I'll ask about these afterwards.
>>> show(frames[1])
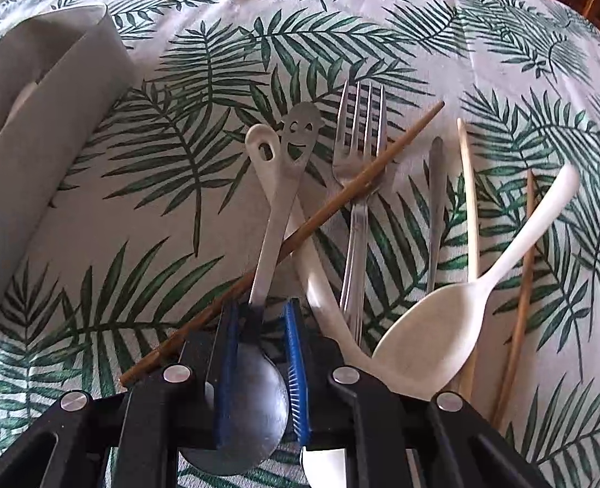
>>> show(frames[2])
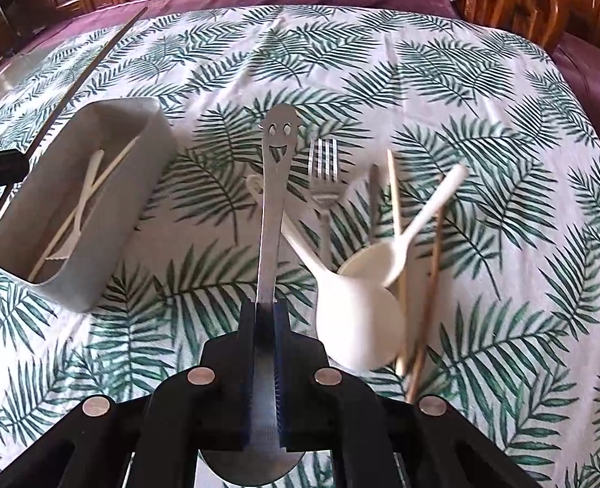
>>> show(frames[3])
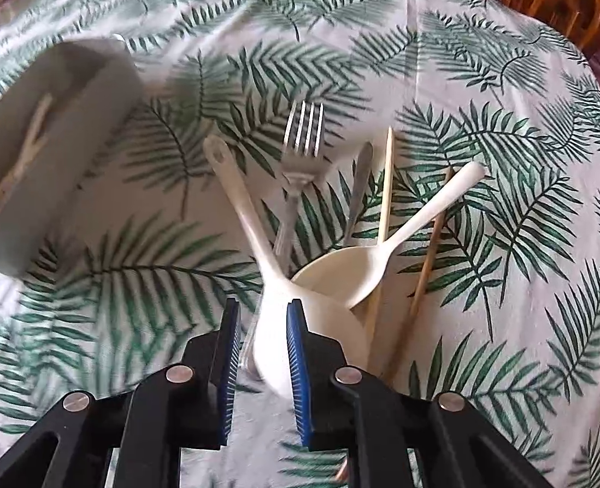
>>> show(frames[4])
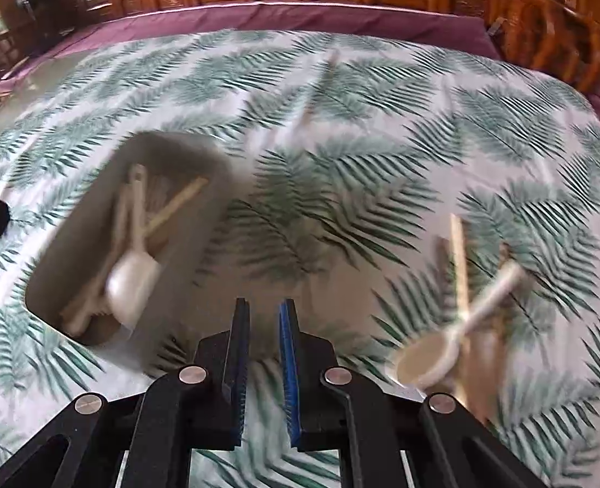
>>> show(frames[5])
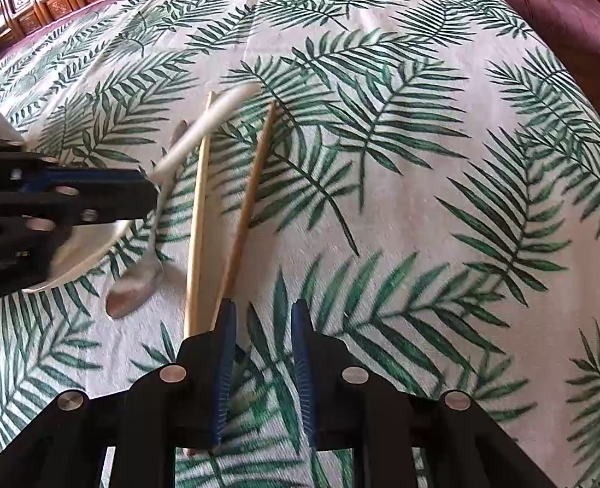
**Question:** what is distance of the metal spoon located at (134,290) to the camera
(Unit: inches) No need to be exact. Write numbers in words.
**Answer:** Six inches.

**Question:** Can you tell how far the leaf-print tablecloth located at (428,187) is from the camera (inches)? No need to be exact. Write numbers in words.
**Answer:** Seven inches.

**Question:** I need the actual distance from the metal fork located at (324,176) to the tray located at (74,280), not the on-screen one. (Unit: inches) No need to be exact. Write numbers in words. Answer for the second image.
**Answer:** Nine inches.

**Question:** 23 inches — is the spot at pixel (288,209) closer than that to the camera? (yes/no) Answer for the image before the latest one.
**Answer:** Yes.

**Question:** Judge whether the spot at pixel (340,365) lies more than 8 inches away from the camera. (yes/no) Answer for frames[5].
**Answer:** No.

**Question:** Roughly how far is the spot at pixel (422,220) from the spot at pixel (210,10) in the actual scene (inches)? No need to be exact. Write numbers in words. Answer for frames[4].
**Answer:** Forty-six inches.

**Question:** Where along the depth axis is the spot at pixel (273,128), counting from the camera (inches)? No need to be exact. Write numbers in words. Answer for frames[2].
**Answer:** Six inches.

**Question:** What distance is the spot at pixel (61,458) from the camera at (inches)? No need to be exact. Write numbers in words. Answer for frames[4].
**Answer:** Two inches.

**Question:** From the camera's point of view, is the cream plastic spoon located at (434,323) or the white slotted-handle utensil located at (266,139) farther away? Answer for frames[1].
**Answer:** The white slotted-handle utensil.

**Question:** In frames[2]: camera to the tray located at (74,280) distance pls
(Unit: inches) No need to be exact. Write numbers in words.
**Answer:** Eight inches.

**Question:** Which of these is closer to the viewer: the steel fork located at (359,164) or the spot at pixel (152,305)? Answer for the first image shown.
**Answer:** The spot at pixel (152,305).

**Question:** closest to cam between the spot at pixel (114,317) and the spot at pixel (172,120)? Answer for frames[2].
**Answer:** The spot at pixel (114,317).

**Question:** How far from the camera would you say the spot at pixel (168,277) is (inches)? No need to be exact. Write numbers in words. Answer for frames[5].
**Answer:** Six inches.

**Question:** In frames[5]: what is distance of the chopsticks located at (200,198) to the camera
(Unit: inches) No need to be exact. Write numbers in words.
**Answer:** Seven inches.

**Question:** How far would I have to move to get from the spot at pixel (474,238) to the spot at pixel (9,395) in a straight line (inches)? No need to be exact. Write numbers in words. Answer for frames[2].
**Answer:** Sixteen inches.

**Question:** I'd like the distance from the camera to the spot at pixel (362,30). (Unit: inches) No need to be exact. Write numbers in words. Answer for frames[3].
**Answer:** Twelve inches.

